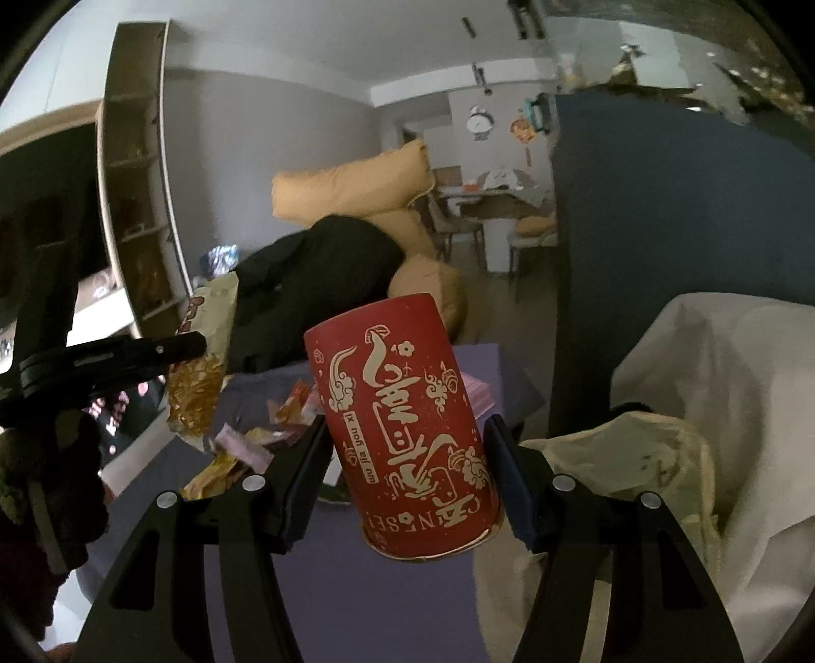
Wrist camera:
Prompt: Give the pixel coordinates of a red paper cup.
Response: 403,418

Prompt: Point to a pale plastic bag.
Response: 652,453

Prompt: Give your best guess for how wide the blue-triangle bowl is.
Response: I can't tell, because I don't see any blue-triangle bowl.

